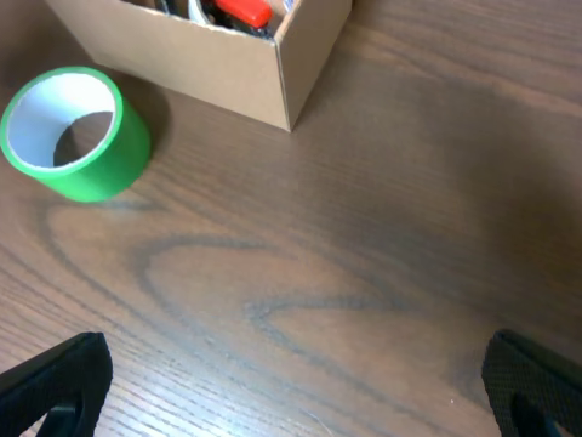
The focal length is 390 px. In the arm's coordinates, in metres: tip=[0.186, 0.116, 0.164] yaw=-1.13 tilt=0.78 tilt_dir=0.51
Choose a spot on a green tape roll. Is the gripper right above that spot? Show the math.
Green tape roll: pixel (73, 91)
Spot straight below the gripper: (313, 359)
Offset right in the image ≈ -0.183 m
Offset up in the image ≈ 0.193 m
Image right, in the arm's axes = (cos(yaw), sin(yaw)) = (cos(-1.13), sin(-1.13)) = (0.427, -0.904)
Image up, in the arm's axes = (-sin(yaw), cos(yaw)) = (0.904, 0.427)
Move = offset right * image right + offset up * image up = -0.183 * (0.427, -0.904) + 0.193 * (0.904, 0.427) = (0.096, 0.248) m
New position = tip + move = (0.186, 0.116) + (0.096, 0.248) = (0.282, 0.364) m
Distance to move = sqrt(0.096^2 + 0.248^2) = 0.266 m
Lined up (within 0.02 m)? 0.266 >= 0.02, so no
